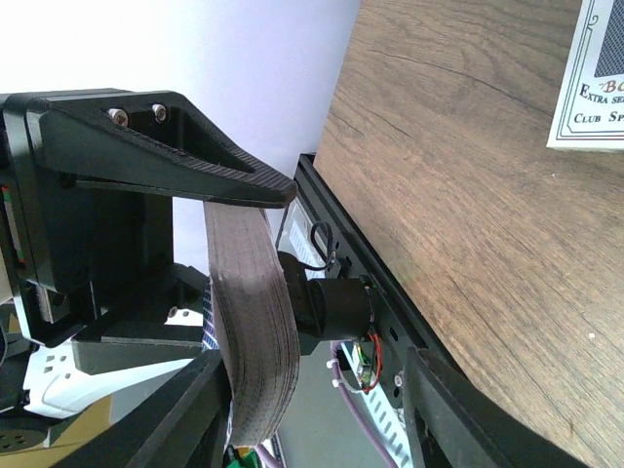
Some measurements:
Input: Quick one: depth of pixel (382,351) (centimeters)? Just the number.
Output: 36.5
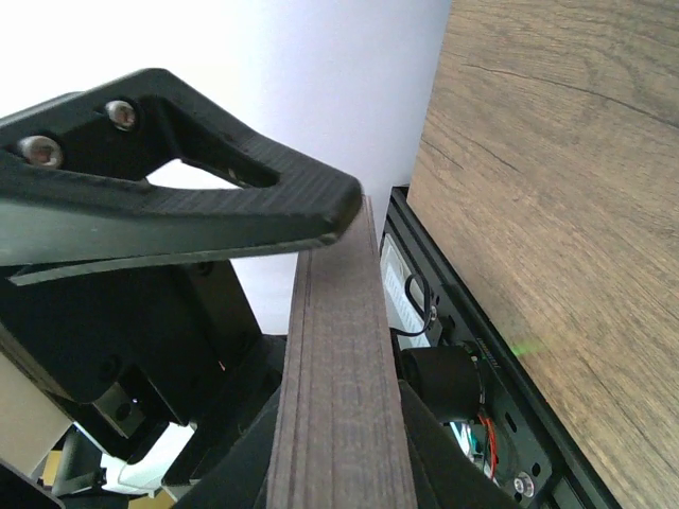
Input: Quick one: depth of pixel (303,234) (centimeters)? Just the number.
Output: 7.4
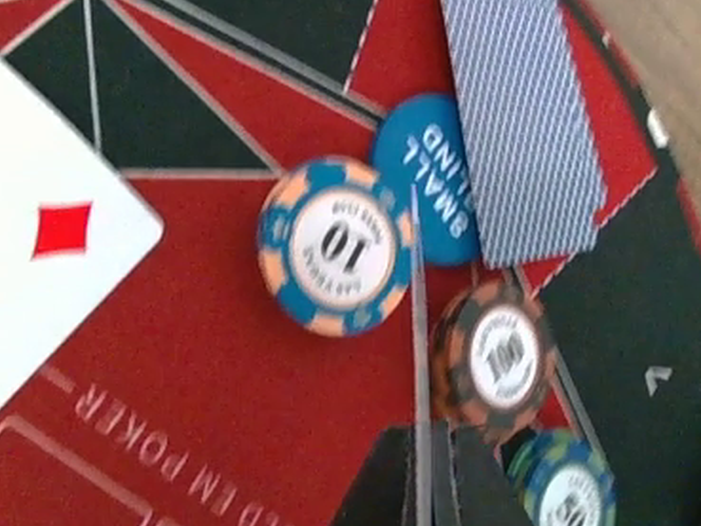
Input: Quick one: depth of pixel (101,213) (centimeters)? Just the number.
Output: 15.6
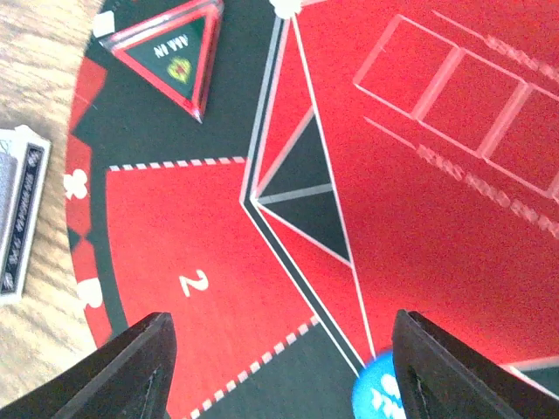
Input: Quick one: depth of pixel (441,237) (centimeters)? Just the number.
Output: 16.5
